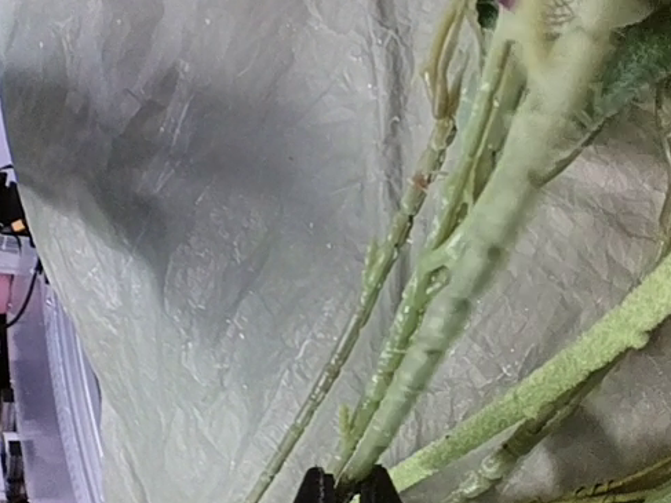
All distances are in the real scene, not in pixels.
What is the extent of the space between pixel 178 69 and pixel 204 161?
1.78 inches

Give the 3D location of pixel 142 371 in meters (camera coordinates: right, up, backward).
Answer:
(-0.110, -0.068, -0.247)

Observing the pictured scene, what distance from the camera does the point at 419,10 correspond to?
0.141m

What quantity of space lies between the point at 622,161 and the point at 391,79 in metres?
0.078

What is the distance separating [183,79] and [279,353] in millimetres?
122

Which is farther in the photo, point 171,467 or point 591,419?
point 171,467

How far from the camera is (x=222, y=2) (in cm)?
17.8

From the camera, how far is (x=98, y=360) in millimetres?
292

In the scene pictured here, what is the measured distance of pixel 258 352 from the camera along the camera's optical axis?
17.9cm

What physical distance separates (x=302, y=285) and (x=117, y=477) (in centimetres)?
23.6

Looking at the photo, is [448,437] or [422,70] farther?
[422,70]

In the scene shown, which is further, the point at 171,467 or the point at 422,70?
the point at 171,467

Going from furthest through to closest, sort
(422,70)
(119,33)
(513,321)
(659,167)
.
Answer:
(119,33)
(422,70)
(513,321)
(659,167)

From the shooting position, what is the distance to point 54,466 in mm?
460

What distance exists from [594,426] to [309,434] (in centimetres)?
10.0

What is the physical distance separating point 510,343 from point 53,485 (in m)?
0.601

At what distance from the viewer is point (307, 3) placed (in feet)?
0.533

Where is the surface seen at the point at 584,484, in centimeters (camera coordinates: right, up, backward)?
(5.8, -5.5, -9.0)

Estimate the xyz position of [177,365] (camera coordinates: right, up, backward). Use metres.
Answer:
(-0.078, -0.056, -0.218)

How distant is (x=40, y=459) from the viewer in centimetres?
53.1

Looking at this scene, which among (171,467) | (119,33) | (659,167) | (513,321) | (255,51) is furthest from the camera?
(171,467)

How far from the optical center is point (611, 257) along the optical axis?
0.329ft

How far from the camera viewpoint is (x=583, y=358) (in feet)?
0.243
